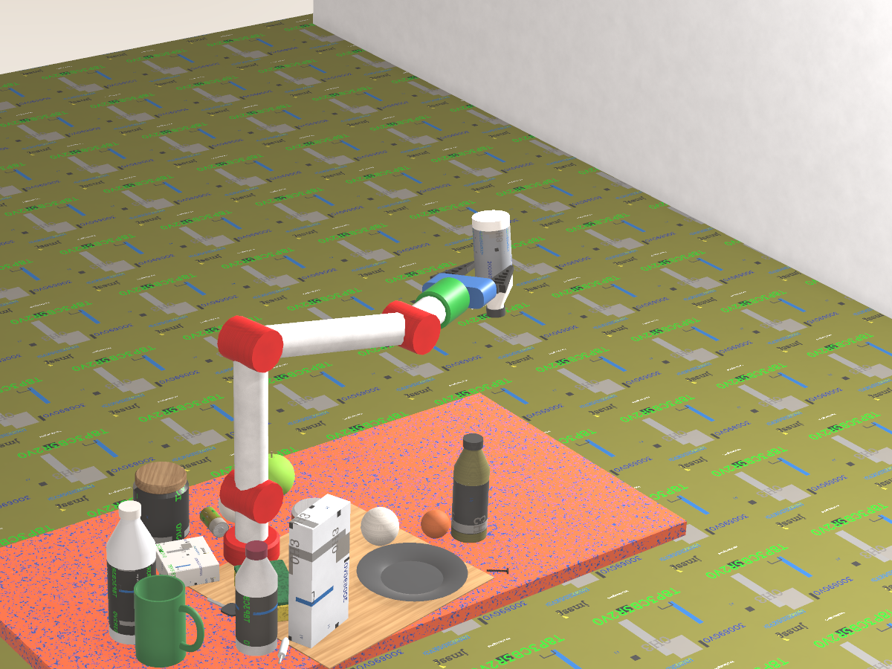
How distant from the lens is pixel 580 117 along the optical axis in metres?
7.282

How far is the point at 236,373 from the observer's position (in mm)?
3196

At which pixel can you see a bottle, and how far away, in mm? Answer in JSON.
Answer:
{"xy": [127, 569], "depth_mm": 3077}

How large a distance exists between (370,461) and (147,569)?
60.6 cm

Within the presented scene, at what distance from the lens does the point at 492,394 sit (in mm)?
5841

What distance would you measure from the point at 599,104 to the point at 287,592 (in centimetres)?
419.2

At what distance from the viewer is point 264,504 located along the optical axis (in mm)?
3274

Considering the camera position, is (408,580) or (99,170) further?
(99,170)

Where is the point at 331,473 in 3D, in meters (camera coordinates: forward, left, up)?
(3.574, 0.178, -0.217)

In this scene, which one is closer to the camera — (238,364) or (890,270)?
(238,364)

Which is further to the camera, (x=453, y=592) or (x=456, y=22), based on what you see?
(x=456, y=22)

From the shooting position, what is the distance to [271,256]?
6564 millimetres

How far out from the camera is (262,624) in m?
3.094

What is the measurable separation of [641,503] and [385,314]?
0.523 m

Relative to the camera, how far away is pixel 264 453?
325.4 centimetres

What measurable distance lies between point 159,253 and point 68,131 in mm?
1014

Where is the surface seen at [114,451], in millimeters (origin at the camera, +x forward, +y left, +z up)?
(5501, 794, -280)

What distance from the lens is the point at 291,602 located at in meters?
3.119
